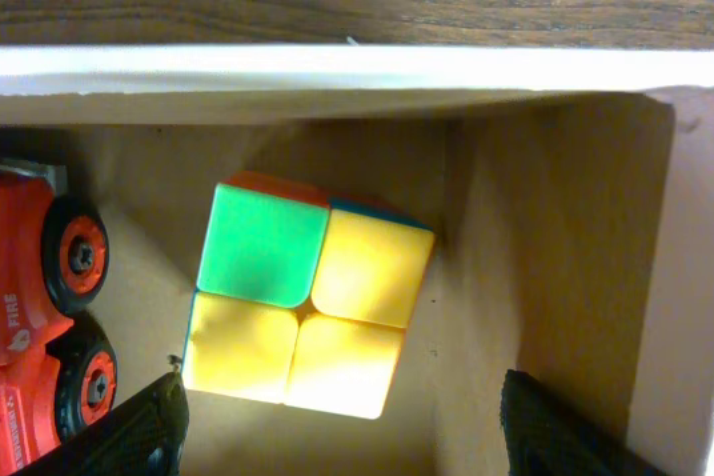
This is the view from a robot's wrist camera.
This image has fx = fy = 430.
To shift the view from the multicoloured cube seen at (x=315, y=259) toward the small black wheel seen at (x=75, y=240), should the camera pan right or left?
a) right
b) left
b
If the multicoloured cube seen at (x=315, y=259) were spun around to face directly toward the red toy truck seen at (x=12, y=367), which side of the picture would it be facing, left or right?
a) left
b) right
a
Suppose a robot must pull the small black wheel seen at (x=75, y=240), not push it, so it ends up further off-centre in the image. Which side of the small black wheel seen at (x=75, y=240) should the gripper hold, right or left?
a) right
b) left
b
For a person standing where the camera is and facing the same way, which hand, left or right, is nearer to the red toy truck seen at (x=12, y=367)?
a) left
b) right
a
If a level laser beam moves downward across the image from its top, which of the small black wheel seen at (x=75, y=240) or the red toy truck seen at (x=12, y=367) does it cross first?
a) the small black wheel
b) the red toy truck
a
